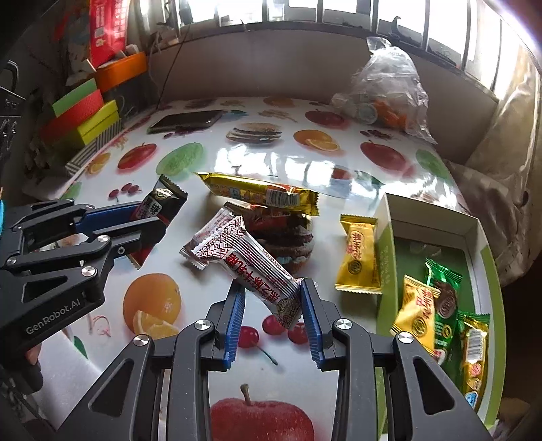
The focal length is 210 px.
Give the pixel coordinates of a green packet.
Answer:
(445, 299)

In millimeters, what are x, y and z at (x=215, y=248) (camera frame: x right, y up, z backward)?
(-28, -9, -105)

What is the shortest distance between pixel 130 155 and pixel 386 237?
0.429 meters

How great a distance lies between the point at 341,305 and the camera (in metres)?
0.155

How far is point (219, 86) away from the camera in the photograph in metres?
0.476

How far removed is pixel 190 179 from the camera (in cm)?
25.5

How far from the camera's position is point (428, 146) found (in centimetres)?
32.2

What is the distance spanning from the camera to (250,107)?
1.356ft

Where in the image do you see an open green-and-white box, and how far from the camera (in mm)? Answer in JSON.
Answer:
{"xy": [386, 251], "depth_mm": 153}

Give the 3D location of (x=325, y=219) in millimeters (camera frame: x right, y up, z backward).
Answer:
(56, 11, -208)

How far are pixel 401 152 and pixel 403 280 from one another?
0.263m

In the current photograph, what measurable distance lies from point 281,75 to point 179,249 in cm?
49.7

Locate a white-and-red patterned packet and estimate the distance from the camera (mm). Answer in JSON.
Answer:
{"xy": [244, 257], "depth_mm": 105}

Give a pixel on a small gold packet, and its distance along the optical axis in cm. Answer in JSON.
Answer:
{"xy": [357, 257], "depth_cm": 16.1}

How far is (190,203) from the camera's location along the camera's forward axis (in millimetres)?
228

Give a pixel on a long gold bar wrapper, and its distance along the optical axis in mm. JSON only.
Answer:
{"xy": [261, 193], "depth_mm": 185}

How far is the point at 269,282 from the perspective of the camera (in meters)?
0.108

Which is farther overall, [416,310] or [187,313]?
[187,313]

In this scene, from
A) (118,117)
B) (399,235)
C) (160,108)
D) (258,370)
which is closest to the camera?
(258,370)

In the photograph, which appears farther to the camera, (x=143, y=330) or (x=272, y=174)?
(x=272, y=174)

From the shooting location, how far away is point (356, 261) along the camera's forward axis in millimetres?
159

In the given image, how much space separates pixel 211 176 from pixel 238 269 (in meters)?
0.135
